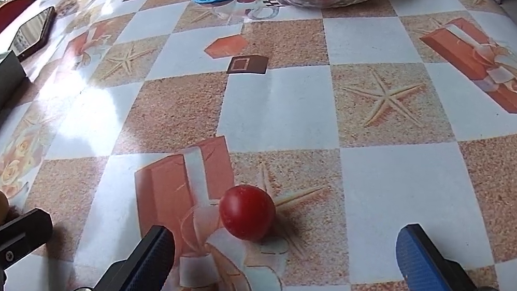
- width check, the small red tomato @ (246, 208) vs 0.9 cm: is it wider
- yep
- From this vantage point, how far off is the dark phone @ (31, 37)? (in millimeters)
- 314 mm
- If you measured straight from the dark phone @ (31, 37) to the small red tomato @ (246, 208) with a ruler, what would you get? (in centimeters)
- 42.1 cm
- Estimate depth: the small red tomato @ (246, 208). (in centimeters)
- 11.6 cm
